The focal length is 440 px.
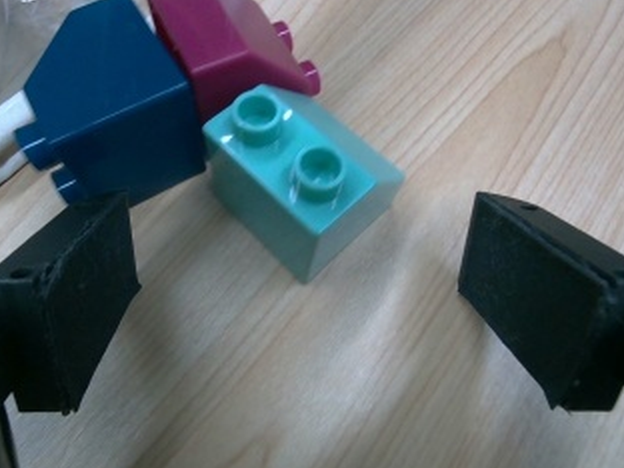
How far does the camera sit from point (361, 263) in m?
0.10

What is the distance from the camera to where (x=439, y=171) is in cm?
11.7

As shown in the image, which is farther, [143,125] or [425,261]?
[425,261]

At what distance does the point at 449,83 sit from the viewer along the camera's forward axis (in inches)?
5.12

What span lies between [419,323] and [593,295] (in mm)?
41

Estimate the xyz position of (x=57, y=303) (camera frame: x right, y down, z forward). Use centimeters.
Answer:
(-3.7, 1.0, 5.9)

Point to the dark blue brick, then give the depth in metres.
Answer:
[115, 109], 0.079 metres

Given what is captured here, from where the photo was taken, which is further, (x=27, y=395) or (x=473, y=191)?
(x=473, y=191)

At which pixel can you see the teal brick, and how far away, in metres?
(303, 183), 0.073 metres

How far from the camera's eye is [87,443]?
8.3 centimetres

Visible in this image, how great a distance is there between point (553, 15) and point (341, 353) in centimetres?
12.9

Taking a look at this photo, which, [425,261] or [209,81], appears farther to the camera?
[425,261]

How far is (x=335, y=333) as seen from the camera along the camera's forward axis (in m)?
0.10

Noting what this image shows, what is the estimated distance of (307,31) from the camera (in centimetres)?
13.4

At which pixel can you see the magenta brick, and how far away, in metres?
(223, 41), 0.087 metres

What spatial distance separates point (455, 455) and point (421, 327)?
26 millimetres

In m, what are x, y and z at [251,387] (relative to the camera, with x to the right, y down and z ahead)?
(-0.013, 0.032, 0.091)

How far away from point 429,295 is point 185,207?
0.06 m

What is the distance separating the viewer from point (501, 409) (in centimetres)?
9.5

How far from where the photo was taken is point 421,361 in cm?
9.7
